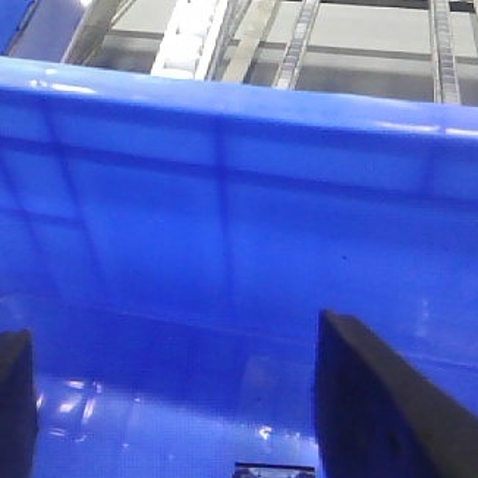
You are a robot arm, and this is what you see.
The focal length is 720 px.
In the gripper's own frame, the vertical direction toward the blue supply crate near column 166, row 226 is down.
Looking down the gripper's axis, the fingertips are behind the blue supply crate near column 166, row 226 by 175 millimetres.
